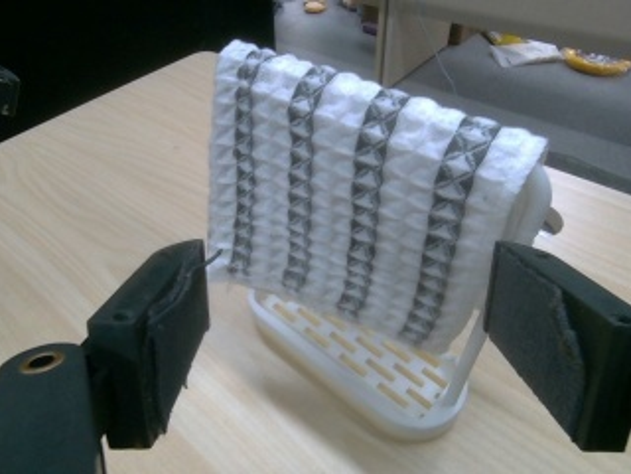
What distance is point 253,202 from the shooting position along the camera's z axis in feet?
0.724

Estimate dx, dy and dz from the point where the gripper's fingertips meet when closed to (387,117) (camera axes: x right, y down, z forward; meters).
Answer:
(0.019, -0.049, 0.042)

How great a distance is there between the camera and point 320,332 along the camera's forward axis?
30.2 centimetres

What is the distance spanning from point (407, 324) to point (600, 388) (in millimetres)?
145

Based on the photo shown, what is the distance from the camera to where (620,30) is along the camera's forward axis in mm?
1251

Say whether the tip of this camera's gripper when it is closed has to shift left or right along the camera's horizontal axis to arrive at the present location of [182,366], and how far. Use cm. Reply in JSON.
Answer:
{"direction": "left", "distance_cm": 3.2}

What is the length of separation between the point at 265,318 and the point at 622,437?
242 mm

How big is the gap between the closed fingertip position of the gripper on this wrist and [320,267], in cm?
10.9

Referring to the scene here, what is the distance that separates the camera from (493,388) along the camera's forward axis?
0.930 ft

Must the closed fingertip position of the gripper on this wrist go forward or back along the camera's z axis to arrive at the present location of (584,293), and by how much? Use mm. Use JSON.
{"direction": "back", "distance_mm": 38}

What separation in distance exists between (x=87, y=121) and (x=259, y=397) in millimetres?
434

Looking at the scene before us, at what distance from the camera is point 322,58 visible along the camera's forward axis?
2071 mm

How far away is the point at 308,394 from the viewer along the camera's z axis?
0.284 meters

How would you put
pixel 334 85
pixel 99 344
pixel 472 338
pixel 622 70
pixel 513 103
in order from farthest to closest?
pixel 622 70, pixel 513 103, pixel 472 338, pixel 334 85, pixel 99 344

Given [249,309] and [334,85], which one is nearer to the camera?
[334,85]

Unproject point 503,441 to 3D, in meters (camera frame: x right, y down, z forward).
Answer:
(0.114, 0.124, 0.260)

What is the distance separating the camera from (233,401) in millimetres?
281

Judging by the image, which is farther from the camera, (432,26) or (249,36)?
(432,26)

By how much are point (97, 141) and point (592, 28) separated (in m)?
1.434

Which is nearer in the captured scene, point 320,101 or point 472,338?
point 320,101

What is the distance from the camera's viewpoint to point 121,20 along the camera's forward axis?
1.196 metres

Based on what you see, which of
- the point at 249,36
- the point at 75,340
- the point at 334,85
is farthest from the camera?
the point at 249,36

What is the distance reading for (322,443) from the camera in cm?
26.3

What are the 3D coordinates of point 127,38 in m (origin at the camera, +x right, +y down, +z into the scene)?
(-0.549, -0.579, 1.232)

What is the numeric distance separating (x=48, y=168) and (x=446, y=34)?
2.003m

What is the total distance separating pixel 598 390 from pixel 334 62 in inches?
84.35

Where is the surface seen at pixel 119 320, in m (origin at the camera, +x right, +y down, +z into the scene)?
(-0.030, 0.013, 0.066)
